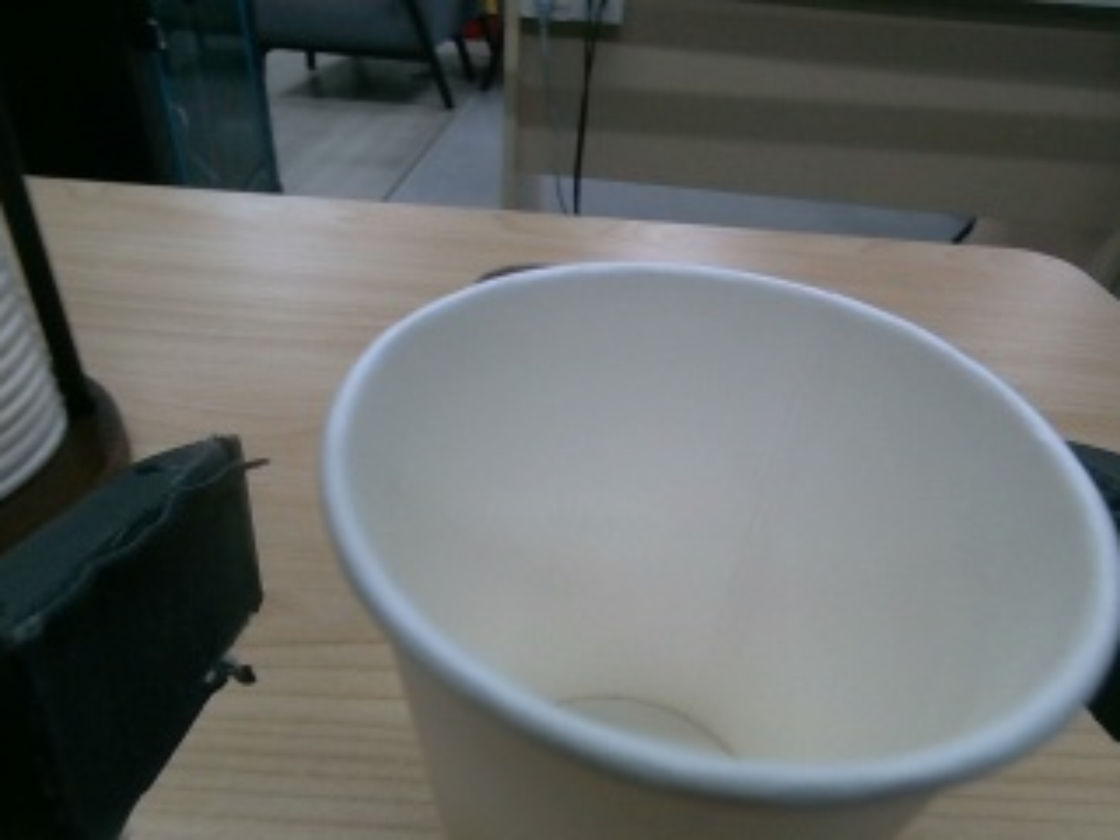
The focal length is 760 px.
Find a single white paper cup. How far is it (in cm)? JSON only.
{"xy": [733, 526], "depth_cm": 12.2}
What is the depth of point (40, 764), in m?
0.054
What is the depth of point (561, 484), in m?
0.117
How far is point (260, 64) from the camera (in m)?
1.891
